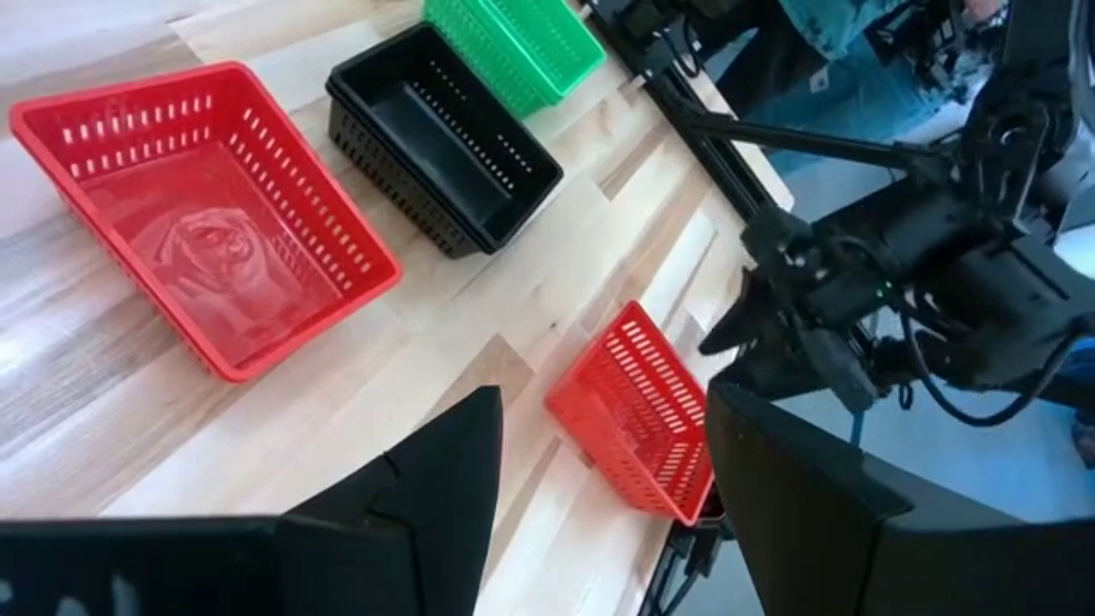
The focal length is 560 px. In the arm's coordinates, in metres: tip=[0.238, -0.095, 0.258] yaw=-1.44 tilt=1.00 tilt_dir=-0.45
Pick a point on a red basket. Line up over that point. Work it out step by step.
Red basket: at (177, 159)
Where the gripper would land: (250, 511)
Offset right in the picture ≈ -0.081 m
Offset up in the picture ≈ 0.195 m
Picture right, in the arm's axes = (cos(yaw), sin(yaw)) = (cos(-1.44), sin(-1.44)) = (0.130, -0.991)
Picture up, in the arm's axes = (-sin(yaw), cos(yaw)) = (0.991, 0.130)
Move = offset right · picture right + offset up · picture up = -0.081 · (0.130, -0.991) + 0.195 · (0.991, 0.130) = (0.183, 0.106) m
Target = tip + move = (0.238, -0.095) + (0.183, 0.106) = (0.421, 0.011) m
Distance to move = √(0.183² + 0.106²) = 0.211 m
Lined up already (within 0.02 m)? 0.211 ≥ 0.02, so no
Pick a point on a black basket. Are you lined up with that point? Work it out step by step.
Black basket: at (423, 129)
Where the gripper would land: (250, 511)
Offset right in the picture ≈ 0.068 m
Offset up in the picture ≈ 0.301 m
Picture right, in the arm's axes = (cos(yaw), sin(yaw)) = (cos(-1.44), sin(-1.44)) = (0.130, -0.991)
Picture up, in the arm's axes = (-sin(yaw), cos(yaw)) = (0.991, 0.130)
Move = offset right · picture right + offset up · picture up = 0.068 · (0.130, -0.991) + 0.301 · (0.991, 0.130) = (0.307, -0.028) m
Target = tip + move = (0.238, -0.095) + (0.307, -0.028) = (0.545, -0.123) m
Distance to move = √(0.307² + (-0.028)²) = 0.308 m
Lined up (within 0.02 m)? 0.308 ≥ 0.02, so no
